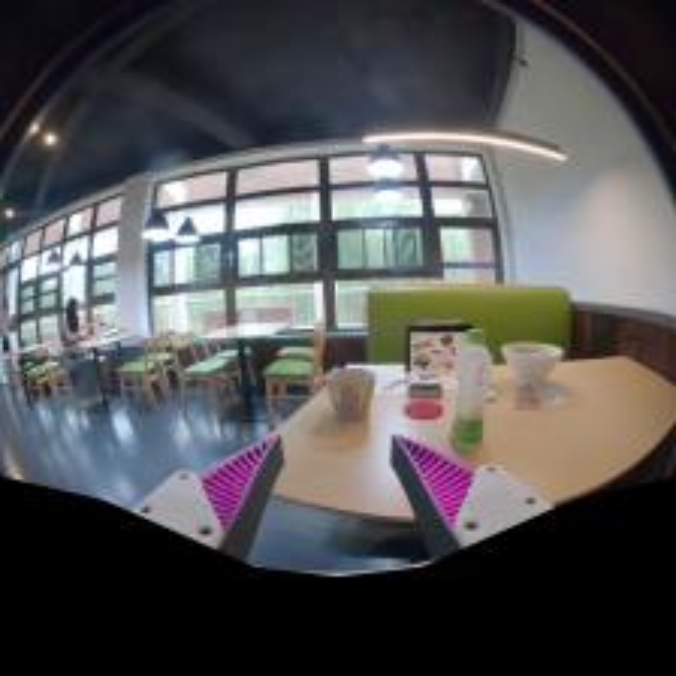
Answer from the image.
Work out which of pixel (330, 239) and pixel (472, 451) is closer to the camera. -> Pixel (472, 451).
Which is further off, pixel (499, 161) or pixel (230, 224)? -> Pixel (230, 224).
So how far away from us is pixel (197, 176) in this picture? (in cm) -> ~305 centimeters.
Find the depth of pixel (285, 239). (in cm) -> ~329 centimeters.
For the log: distance between pixel (472, 451) and pixel (230, 224)? (in cm) -> ~379 centimeters.
What's the z-distance of pixel (182, 218) from the camera? (in cm) -> ~319 centimeters.
